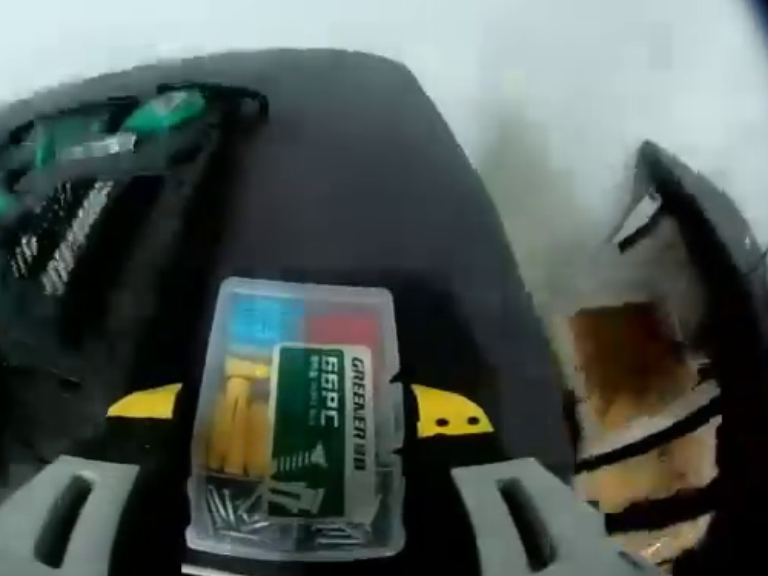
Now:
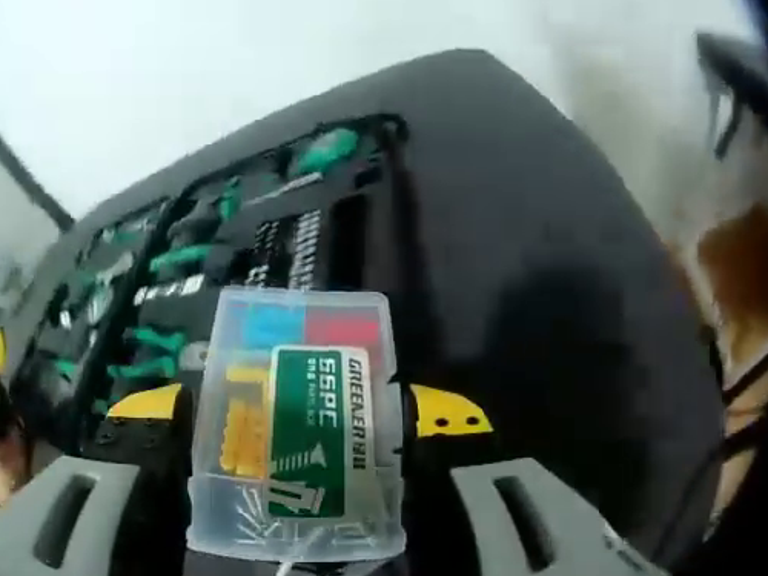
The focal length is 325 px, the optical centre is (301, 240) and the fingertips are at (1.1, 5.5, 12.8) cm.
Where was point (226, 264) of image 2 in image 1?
[9, 223]
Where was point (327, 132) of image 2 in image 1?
[176, 93]
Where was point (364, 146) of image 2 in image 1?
[203, 119]
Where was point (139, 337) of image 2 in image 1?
out of view
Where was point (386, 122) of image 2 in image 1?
[246, 98]
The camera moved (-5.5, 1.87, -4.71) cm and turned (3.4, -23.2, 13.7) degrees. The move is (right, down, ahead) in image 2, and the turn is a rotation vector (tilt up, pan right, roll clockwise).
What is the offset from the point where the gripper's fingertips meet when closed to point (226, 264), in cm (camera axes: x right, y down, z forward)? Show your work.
Same point in image 1: (9, 223)
Lens distortion: too large to triangulate
Depth by eye ≈ 26.6 cm
Right of the camera = (x - centre x) · depth / focal length = (226 - 301) · 26.6 / 325 = -6.1 cm
Down from the camera = (y - centre y) · depth / focal length = (264 - 240) · 26.6 / 325 = 2.0 cm
From the fingertips = (right, down, depth) - fingertips = (-6.1, 2.0, 26.6) - (1.1, 5.5, 12.8) = (-7.2, -3.5, 13.8) cm
Between the fingers? no
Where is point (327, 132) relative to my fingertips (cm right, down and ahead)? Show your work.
Same point in image 1: (176, 93)
Lens distortion: too large to triangulate
Depth by eye ≈ 32.8 cm
Right of the camera ≈ 2.8 cm
Down from the camera ≈ -11.4 cm
From the fingertips = (right, down, depth) - fingertips = (2.8, -11.4, 32.8) - (1.1, 5.5, 12.8) = (1.7, -16.9, 20.0) cm
Between the fingers? no
